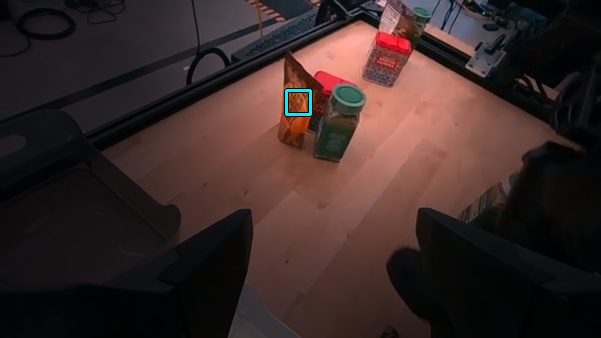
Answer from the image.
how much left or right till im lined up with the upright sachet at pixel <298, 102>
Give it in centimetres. 1.8 cm to the left
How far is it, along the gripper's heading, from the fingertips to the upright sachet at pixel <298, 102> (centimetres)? 30.8 cm
